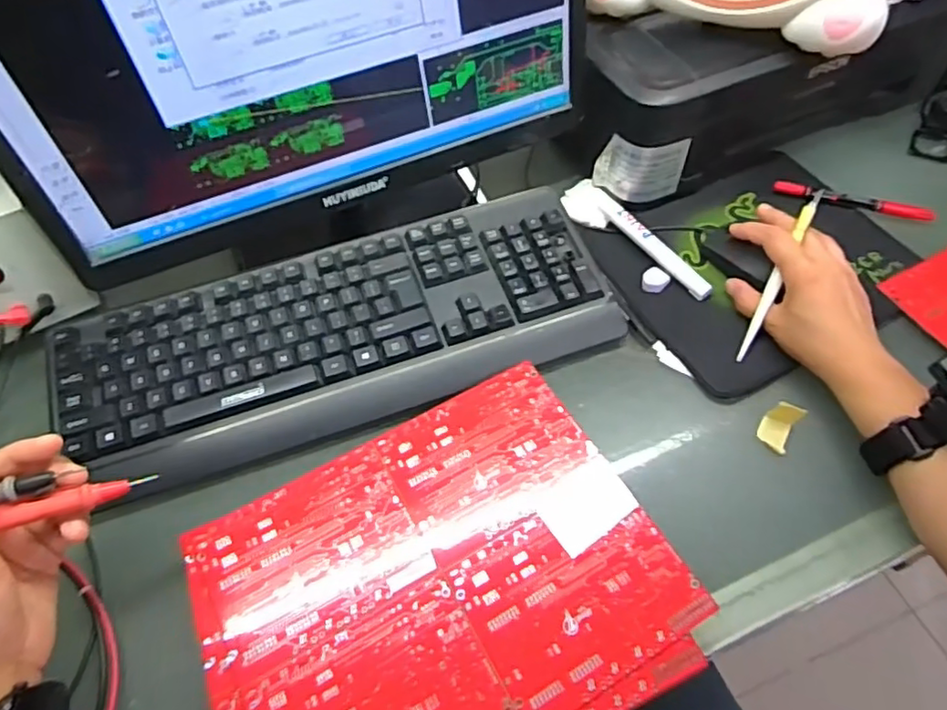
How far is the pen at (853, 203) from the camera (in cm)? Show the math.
Opposite edges: (772, 186), (935, 217)
Physical span across the view ≈ 15.7 cm
Apparent span = √((935 - 772)² + (217 - 186)²) = 166 px
Focal length ≈ 620 px
Depth = focal length × physical span / apparent span = 620 × 15.7 / 166 = 58.6 cm
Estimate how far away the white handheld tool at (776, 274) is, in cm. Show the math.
Opposite edges: (817, 191), (737, 361)
Physical span across the view ≈ 14.9 cm
Apparent span = √((817 - 737)² + (361 - 191)²) = 188 px
Depth = focal length × physical span / apparent span = 620 × 14.9 / 188 = 49.1 cm
